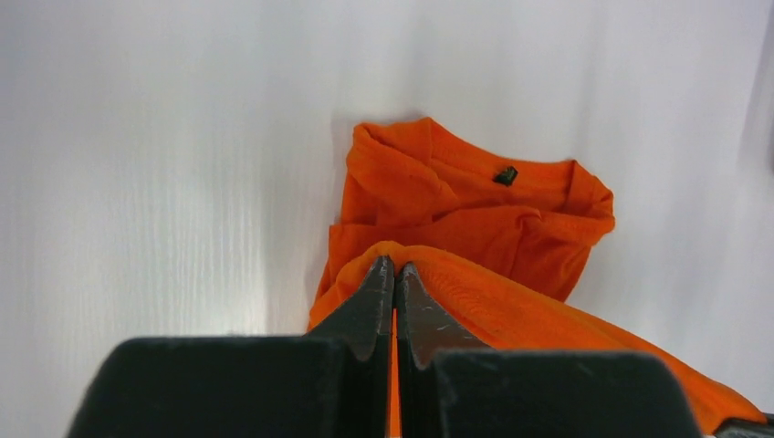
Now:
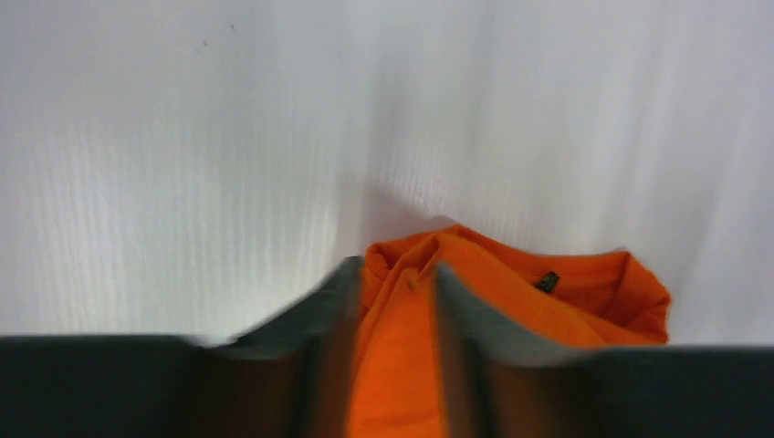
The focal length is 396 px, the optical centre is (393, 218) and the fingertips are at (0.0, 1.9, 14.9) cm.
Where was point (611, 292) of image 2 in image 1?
[563, 195]
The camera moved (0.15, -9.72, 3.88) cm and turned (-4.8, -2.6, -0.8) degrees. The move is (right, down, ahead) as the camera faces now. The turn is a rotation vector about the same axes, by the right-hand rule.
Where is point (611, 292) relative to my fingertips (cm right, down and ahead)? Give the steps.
In image 1: (563, 195)
Lens distortion: small
Without the rotation = (563, 195) rotated by (4.8, 2.6, 0.8) degrees = (587, 163)
Shift in y = 163 - 292 = -129 px
Pixels from centre = 163 - 218 = -55 px
Depth = (focal length * move down - pixels from centre * move ahead) / shift = (396 * (-9.72) - (-55) * 3.88) / (-129) = (-3849.12 - (-213.4)) / (-129) = -3635.72 / (-129) = 28.2 cm
Right of the camera ~ 15.7 cm
Down from the camera ~ 5.3 cm
From the fingertips = (right, down, depth) - fingertips = (15.7, 5.3, 28.2) - (0.0, 1.9, 14.9) = (15.7, 3.4, 13.3) cm
Between the fingers? no
